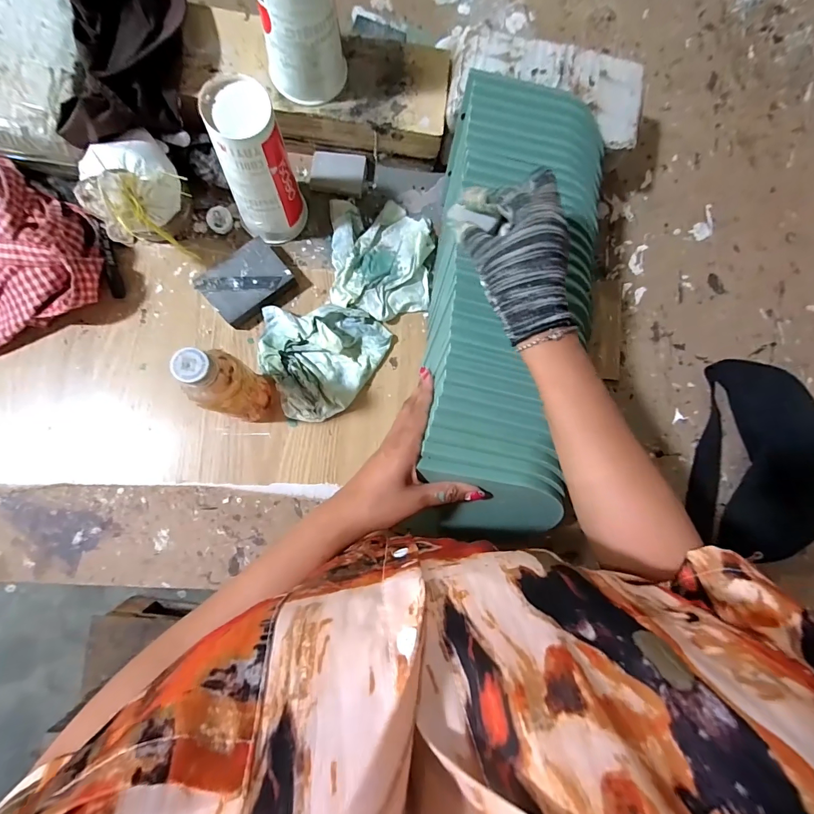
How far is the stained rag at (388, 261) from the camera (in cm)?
49.6
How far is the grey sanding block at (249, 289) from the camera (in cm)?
47.4
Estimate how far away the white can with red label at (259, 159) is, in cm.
42.5
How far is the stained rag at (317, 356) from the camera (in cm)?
46.9
